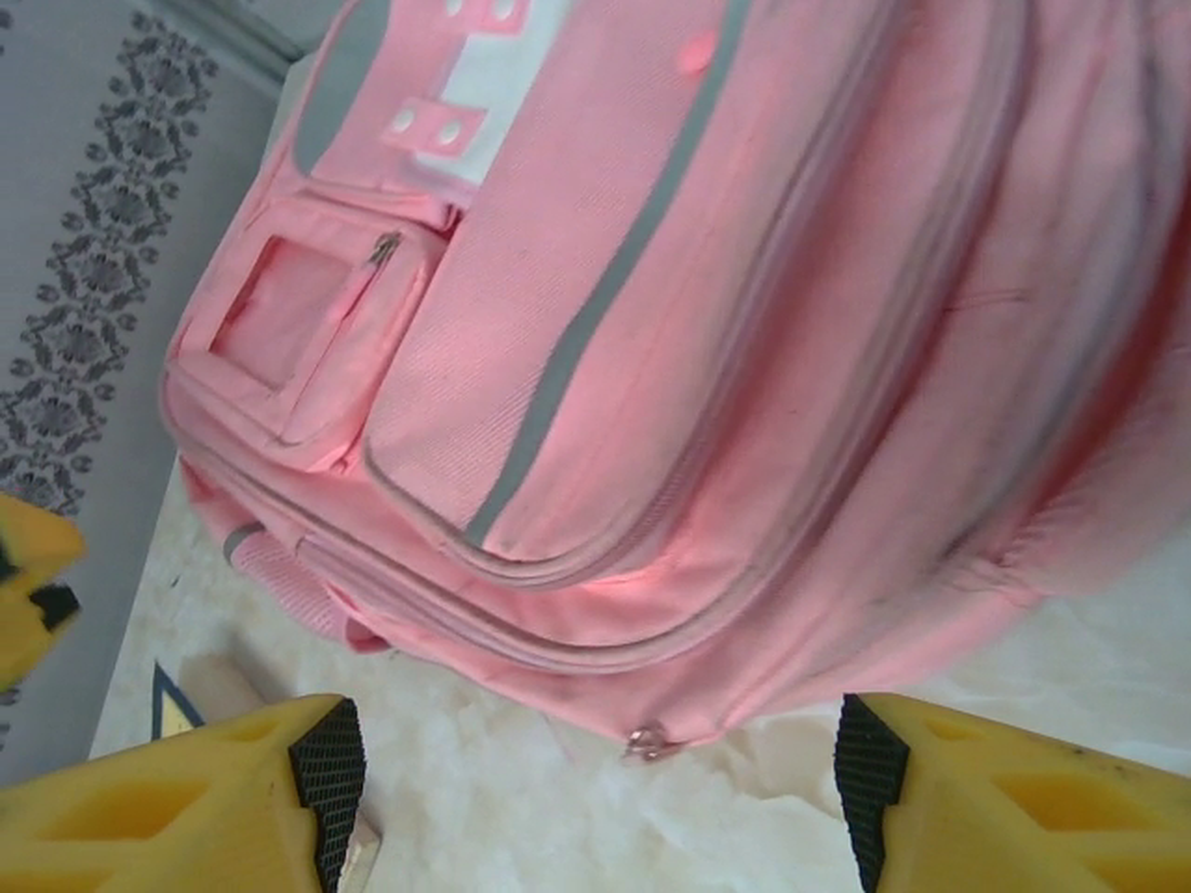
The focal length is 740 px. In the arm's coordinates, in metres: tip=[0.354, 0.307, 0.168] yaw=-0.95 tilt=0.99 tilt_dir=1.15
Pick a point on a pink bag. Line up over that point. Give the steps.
Pink bag: at (667, 367)
Spot straight below the gripper: (833, 725)
Error right in the picture ≈ -0.031 m
Error up in the picture ≈ 0.090 m
Picture right, in the arm's axes = (cos(yaw), sin(yaw)) = (cos(-0.95), sin(-0.95)) = (0.582, -0.813)
Picture up, in the arm's axes = (-sin(yaw), cos(yaw)) = (0.813, 0.582)
Move = error right × picture right + error up × picture up = -0.031 × (0.582, -0.813) + 0.090 × (0.813, 0.582) = (0.055, 0.078) m
Goal = tip + move = (0.354, 0.307) + (0.055, 0.078) = (0.409, 0.385) m
Length of the move = √(0.055² + 0.078²) = 0.095 m
Already lined up (within 0.02 m)? 0.095 ≥ 0.02, so no
